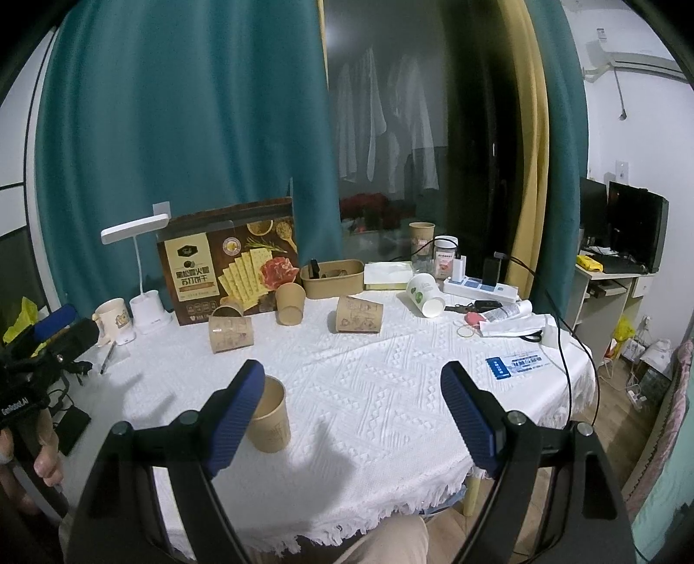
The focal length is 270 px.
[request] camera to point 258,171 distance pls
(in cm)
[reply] about 61.7 cm
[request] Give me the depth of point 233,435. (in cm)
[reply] about 7.4 cm
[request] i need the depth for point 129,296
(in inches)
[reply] about 22.4 in
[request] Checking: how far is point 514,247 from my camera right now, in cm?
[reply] about 86.9 cm
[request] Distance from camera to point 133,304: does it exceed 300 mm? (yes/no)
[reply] yes
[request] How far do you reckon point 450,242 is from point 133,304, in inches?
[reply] about 33.7 in
